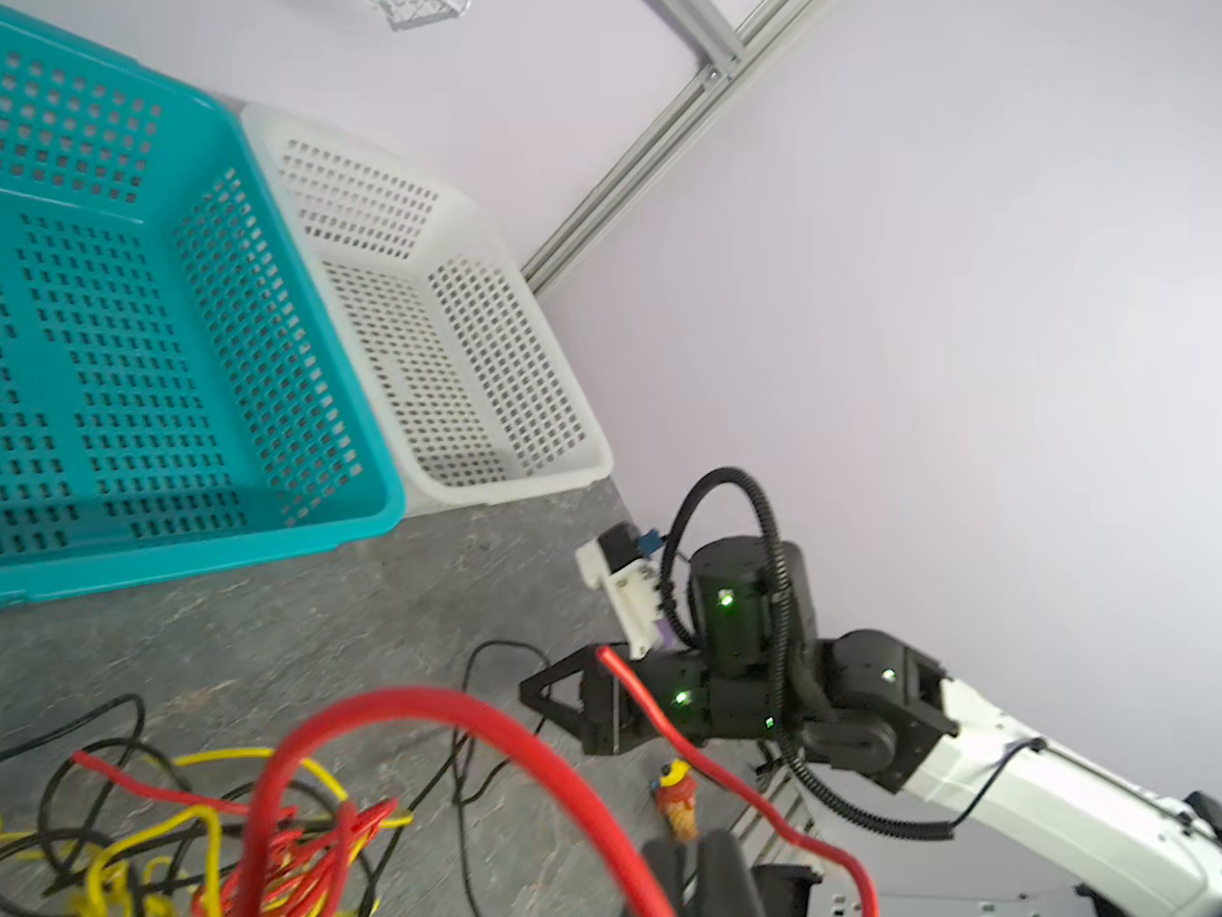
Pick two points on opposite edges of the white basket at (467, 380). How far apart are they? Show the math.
True size: about 35.5 cm
Opposite edges: (363, 142), (517, 499)
Size in pixels = sqrt((517 - 363)^2 + (499 - 142)^2) = 389 px
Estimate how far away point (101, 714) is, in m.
0.355
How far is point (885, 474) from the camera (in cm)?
76.4
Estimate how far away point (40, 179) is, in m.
0.450
